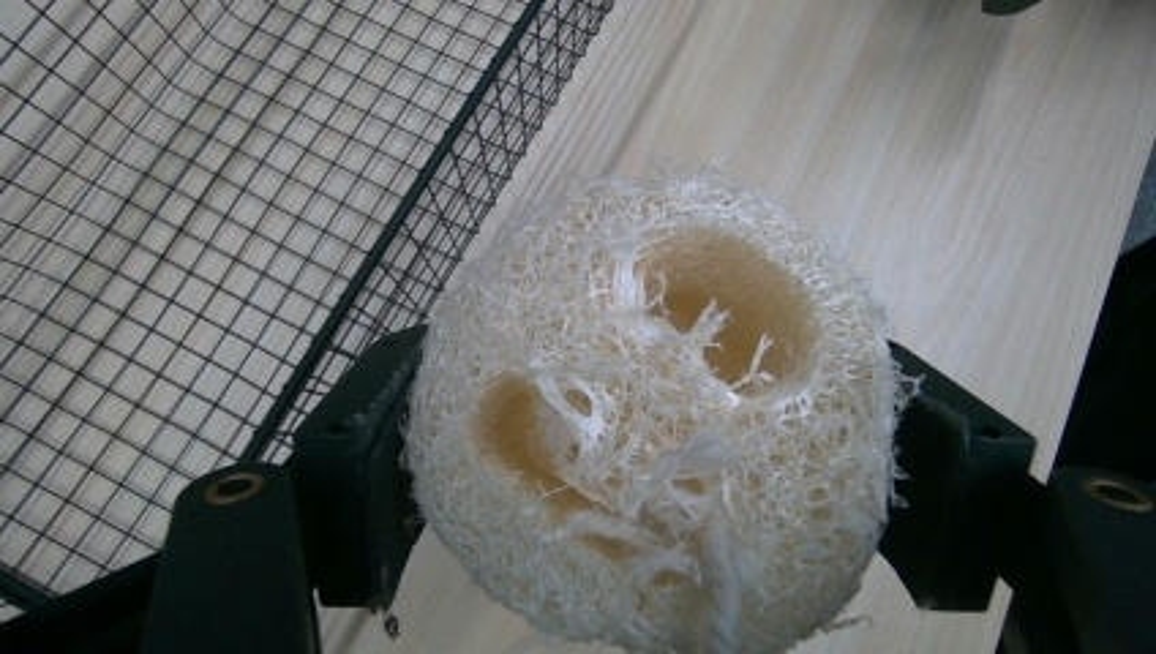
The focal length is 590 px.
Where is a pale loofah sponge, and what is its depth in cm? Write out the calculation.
Location: (655, 388)
Endpoints: (415, 384), (890, 435)
Size in the image = √((890 - 415)² + (435 - 384)²) = 478 px
True size ≈ 5.8 cm
Distance = focal length × true size / size in the image = 590 × 5.8 / 478 = 7.2 cm
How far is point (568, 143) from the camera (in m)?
0.25
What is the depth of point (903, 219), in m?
0.25
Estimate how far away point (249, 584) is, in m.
0.05
